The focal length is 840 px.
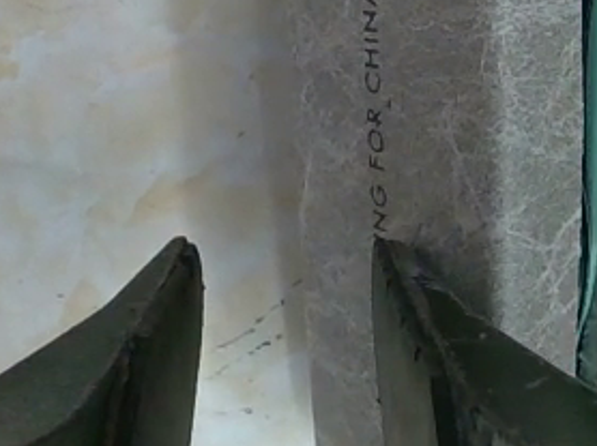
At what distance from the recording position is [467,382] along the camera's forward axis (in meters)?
0.09

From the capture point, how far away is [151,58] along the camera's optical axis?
18.9 cm

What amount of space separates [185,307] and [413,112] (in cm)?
4.9

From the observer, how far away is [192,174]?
198mm

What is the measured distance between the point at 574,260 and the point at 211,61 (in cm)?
9.7

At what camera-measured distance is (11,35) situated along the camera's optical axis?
0.18m

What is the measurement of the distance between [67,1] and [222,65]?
37 mm

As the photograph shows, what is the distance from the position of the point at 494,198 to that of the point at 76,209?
0.345 ft

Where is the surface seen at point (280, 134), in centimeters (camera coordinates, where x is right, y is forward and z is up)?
(-0.4, 20.1, 2.2)

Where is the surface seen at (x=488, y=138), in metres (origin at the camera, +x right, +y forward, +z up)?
(0.028, 0.125, 0.013)

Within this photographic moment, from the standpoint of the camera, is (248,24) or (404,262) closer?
(404,262)

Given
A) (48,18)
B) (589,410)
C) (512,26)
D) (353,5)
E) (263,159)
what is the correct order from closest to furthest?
(589,410) < (512,26) < (353,5) < (48,18) < (263,159)

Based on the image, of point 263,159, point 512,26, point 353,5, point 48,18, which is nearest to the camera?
point 512,26

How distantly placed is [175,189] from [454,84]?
0.09 meters

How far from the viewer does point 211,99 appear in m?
0.20

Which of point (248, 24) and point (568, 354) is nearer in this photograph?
point (568, 354)

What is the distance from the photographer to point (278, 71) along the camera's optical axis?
0.20m

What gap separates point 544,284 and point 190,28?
3.95 inches

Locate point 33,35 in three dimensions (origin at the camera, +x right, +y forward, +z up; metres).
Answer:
(-0.059, 0.181, 0.041)

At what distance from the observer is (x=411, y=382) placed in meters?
0.11

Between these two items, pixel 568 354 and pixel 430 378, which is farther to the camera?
pixel 568 354

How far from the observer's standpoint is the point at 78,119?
0.618 feet

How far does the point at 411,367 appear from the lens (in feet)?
0.35
